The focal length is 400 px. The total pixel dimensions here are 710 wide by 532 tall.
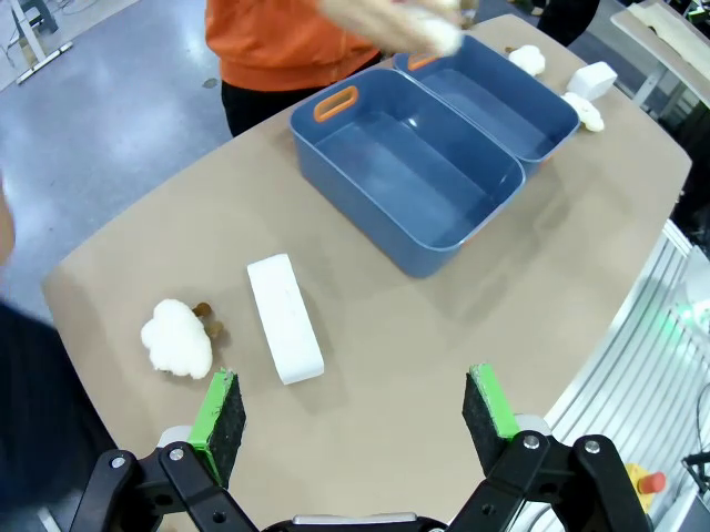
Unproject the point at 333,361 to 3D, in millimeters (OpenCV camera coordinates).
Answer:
(-25, 105, 462)

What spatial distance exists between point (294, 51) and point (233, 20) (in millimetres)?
116

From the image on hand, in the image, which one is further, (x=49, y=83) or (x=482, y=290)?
(x=49, y=83)

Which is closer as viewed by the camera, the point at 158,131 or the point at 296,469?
the point at 296,469

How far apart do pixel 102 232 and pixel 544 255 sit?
0.647 meters

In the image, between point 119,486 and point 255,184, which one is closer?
point 119,486

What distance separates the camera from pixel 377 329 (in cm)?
48.2

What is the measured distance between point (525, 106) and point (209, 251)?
57.2 cm

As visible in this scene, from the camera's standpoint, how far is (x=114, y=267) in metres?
0.488

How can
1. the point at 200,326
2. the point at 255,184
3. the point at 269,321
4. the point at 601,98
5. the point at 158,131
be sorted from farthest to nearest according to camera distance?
the point at 158,131
the point at 601,98
the point at 255,184
the point at 200,326
the point at 269,321

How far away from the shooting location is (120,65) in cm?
196.4

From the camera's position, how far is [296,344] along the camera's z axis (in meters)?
0.399

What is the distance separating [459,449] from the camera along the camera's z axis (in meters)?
0.428

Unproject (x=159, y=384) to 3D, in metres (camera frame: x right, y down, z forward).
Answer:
(-0.235, 0.135, 0.433)

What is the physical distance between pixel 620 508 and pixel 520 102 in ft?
2.305

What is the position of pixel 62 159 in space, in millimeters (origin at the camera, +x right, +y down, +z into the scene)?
(-1520, -589, 1647)

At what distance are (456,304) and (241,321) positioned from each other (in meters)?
0.270

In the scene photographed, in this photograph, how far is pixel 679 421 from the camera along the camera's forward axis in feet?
1.940

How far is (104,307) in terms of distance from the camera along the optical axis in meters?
0.465

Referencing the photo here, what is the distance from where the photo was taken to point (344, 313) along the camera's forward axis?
48.7cm

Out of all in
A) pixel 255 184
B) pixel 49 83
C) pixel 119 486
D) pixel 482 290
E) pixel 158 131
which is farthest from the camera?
pixel 49 83

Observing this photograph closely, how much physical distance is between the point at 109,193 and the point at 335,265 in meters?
1.564

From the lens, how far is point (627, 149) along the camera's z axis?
670 mm
